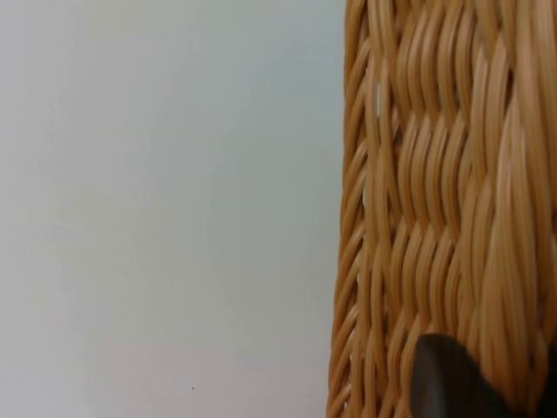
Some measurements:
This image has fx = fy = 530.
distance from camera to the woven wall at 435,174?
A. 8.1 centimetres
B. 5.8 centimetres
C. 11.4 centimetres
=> C
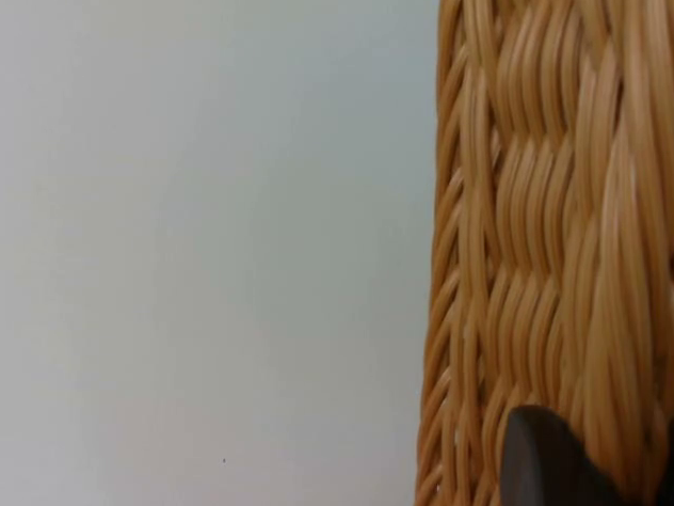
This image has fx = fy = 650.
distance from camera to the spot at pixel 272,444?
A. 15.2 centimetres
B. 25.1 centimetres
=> B
